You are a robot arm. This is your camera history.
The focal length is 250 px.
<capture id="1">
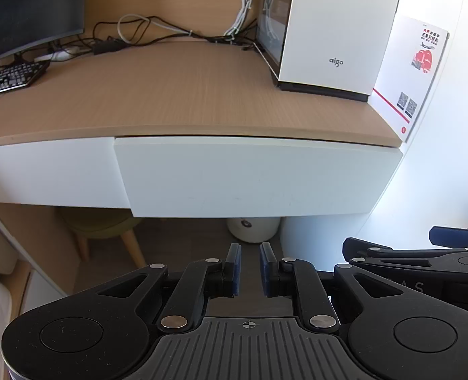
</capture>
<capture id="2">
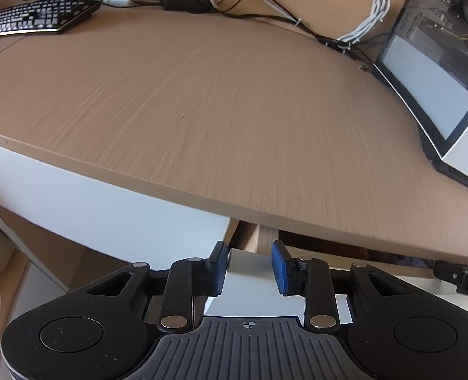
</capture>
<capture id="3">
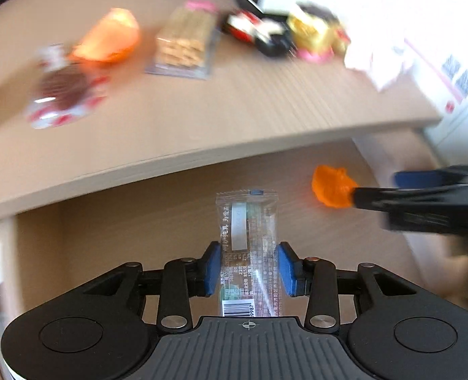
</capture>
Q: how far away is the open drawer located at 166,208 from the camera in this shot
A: 23 cm.
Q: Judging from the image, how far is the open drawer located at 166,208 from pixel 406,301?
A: 21 cm.
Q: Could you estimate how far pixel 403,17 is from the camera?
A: 21 cm.
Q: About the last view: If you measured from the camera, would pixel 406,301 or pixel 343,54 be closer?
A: Pixel 406,301.
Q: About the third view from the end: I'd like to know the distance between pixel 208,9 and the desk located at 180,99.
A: 50 cm.
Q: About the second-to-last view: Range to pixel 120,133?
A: 20 cm.
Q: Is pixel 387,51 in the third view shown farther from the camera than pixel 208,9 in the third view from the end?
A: No.
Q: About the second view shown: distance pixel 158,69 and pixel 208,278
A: 27 cm.
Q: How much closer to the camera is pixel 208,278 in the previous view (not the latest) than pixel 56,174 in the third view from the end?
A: 27 cm.
